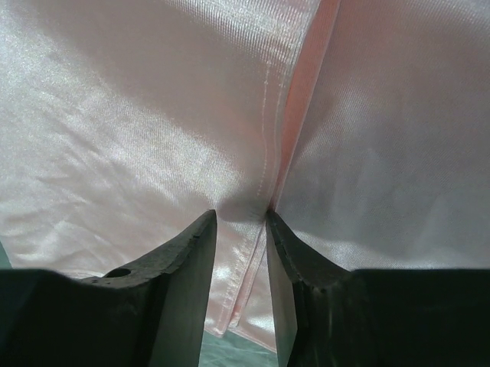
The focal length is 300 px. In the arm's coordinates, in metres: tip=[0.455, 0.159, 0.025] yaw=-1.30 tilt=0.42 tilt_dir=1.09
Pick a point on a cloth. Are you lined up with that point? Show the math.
Cloth: pixel (151, 112)
Where the gripper would land: (244, 211)
Error right in the image ≈ -0.043 m
Error up in the image ≈ 0.049 m
Image right, in the arm's axes = (cos(yaw), sin(yaw)) = (cos(-1.30), sin(-1.30)) = (0.267, -0.964)
Image up, in the arm's axes = (-sin(yaw), cos(yaw)) = (0.964, 0.267)
Move = error right × image right + error up × image up = -0.043 × (0.267, -0.964) + 0.049 × (0.964, 0.267) = (0.036, 0.055) m
Target = tip + move = (0.455, 0.159) + (0.036, 0.055) = (0.491, 0.214) m
Length of the move = √(0.036² + 0.055²) = 0.066 m
Lined up (within 0.02 m)? 0.066 ≥ 0.02, so no
